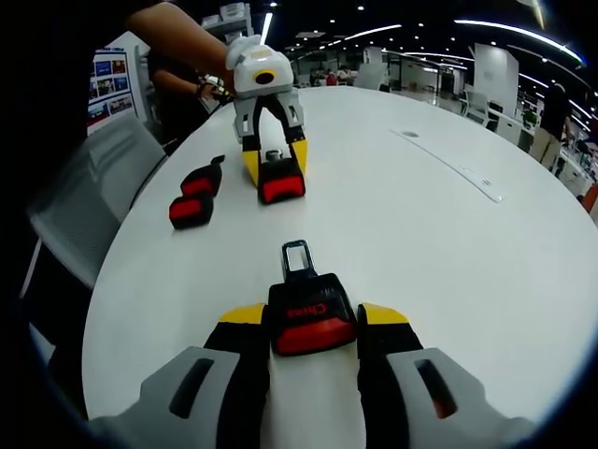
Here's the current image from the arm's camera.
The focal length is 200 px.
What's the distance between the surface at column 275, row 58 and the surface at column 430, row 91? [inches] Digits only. 274.2
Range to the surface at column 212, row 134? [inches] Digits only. 22.0
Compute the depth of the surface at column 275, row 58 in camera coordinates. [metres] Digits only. 0.176
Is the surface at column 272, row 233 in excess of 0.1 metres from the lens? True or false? true
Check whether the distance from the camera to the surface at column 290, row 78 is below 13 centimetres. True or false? false
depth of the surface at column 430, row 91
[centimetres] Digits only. 434.7
